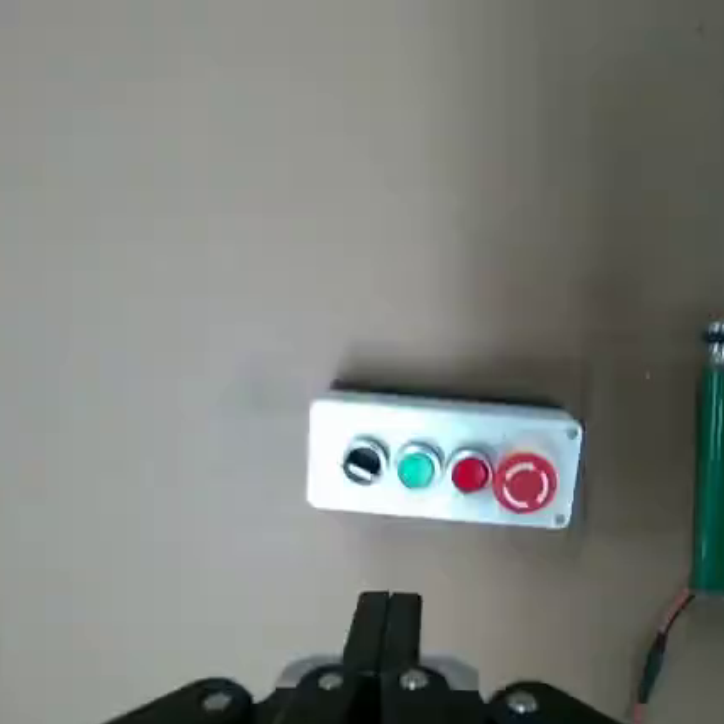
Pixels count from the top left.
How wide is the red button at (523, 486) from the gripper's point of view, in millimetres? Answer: 38mm.
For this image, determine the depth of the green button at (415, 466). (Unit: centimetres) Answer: 40.3cm.
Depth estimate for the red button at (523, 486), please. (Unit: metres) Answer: 0.397m.
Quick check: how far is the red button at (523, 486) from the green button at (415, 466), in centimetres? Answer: 6.7cm.
